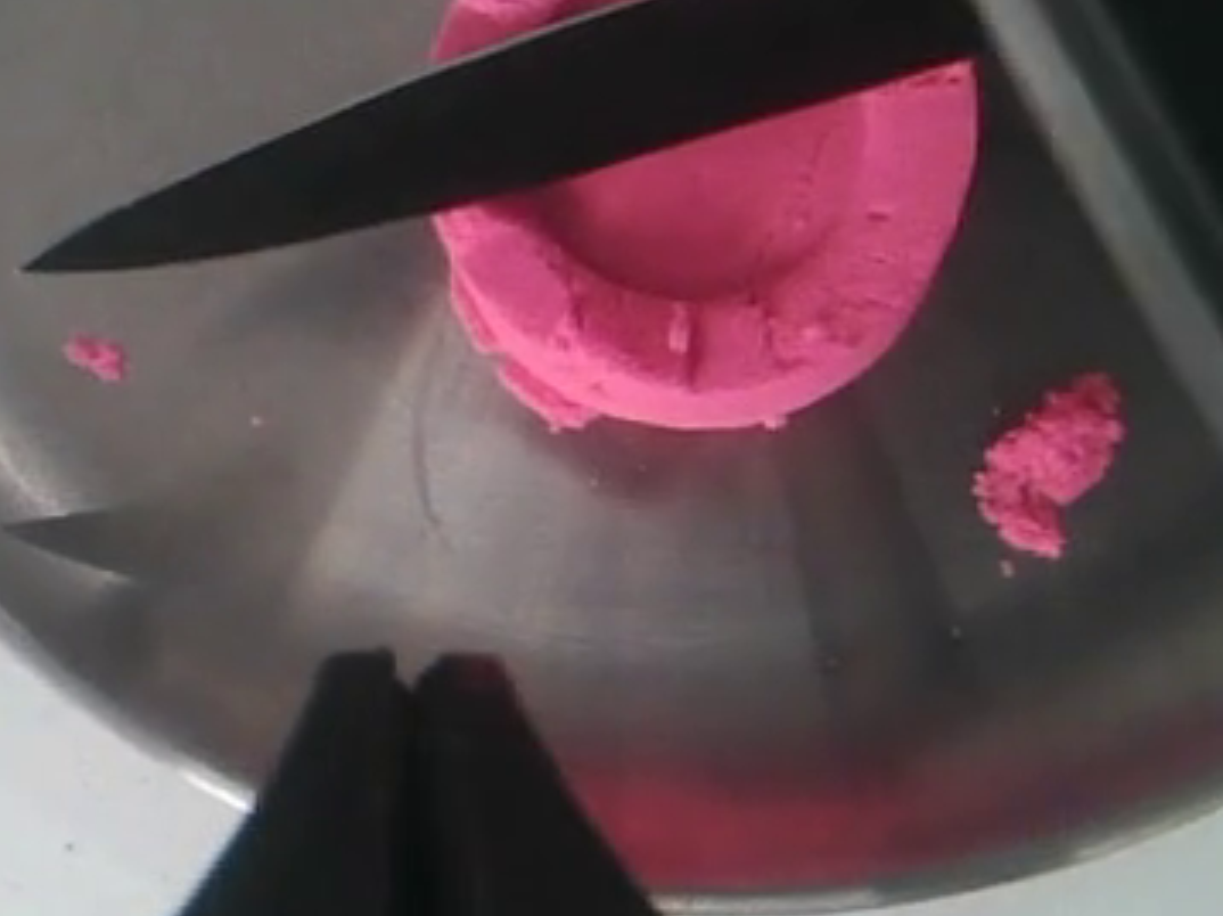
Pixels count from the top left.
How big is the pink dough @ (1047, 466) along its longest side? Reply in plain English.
Estimated 0.9 inches.
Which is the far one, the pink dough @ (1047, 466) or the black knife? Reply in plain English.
The pink dough, by depth.
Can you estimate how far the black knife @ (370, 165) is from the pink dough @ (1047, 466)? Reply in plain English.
Best guess: 3.7 inches.
